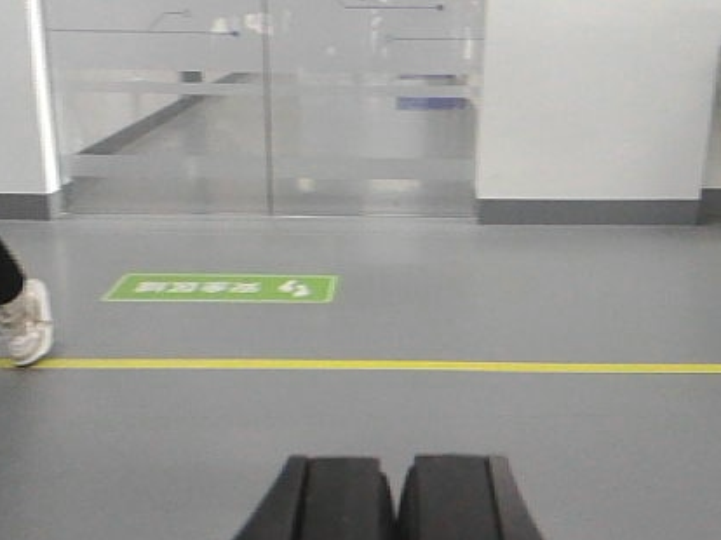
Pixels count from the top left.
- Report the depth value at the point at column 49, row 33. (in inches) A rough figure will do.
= 135
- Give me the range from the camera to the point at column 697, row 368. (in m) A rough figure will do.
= 2.24
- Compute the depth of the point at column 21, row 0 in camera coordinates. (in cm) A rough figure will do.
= 330
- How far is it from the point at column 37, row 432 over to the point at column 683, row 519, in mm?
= 1357
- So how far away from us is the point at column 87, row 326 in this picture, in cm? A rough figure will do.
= 252
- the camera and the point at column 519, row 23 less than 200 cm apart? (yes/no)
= no
